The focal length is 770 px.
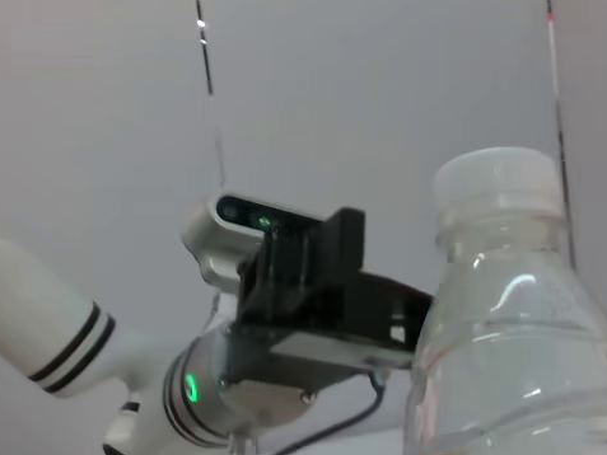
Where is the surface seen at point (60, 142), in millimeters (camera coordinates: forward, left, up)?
(819, 251, 88)

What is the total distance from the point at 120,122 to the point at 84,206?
0.315ft

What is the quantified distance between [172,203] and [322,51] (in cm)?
23.7

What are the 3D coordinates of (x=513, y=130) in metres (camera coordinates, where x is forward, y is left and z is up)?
(0.905, -0.250, 0.116)

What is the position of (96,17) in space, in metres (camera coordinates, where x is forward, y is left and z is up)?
(0.816, 0.214, 0.218)

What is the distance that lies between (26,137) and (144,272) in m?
0.18

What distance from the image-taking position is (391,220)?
0.89 meters

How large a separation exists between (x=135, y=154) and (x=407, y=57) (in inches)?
12.68

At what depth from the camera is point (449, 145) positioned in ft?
2.93

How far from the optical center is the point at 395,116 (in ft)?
2.88

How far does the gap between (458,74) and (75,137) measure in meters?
0.43

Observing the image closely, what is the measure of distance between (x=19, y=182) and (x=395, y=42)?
0.43 meters

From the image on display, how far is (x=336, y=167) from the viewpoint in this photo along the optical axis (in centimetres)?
87.3

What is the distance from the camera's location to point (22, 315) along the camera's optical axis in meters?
0.47

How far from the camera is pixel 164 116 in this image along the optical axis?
0.84 metres

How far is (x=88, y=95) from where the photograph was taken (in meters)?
0.82

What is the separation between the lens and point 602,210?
851mm

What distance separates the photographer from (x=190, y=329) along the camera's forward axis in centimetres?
85.8
